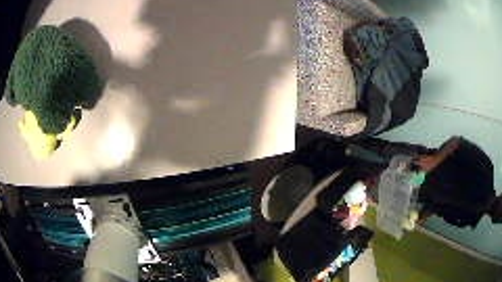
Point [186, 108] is 0 millimetres above the tabletop.
